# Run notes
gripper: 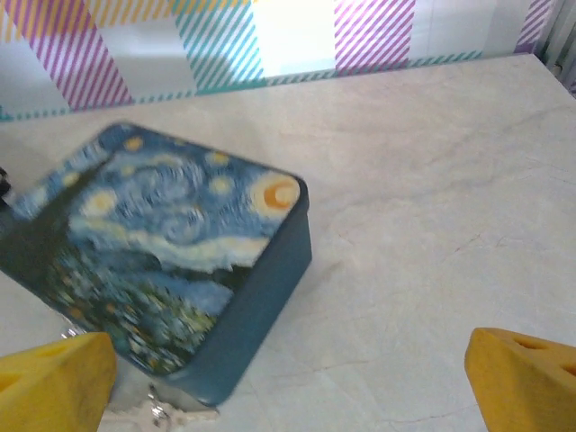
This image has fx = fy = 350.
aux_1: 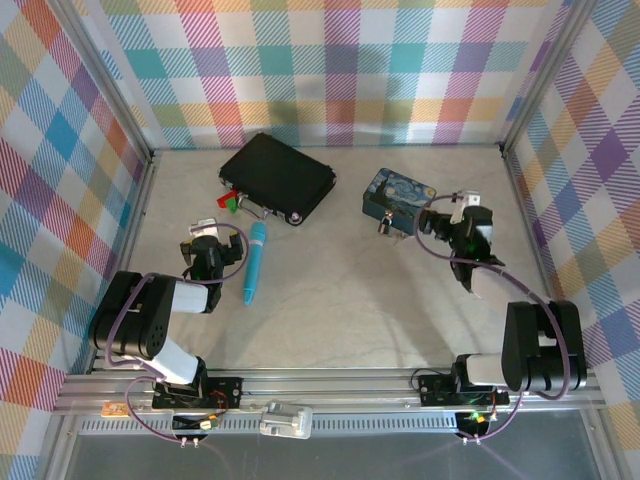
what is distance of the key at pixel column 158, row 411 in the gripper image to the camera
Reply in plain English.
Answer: I'd estimate 20.9 cm.
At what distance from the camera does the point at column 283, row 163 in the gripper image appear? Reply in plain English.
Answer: It's roughly 32.9 cm from the lens.
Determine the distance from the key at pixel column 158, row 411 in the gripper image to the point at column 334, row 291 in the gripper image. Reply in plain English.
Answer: That's roughly 13.1 cm.
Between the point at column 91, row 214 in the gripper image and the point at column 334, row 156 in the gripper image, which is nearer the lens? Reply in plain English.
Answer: That's the point at column 91, row 214 in the gripper image.
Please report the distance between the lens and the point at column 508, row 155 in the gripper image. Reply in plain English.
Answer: The depth is 29.9 cm.
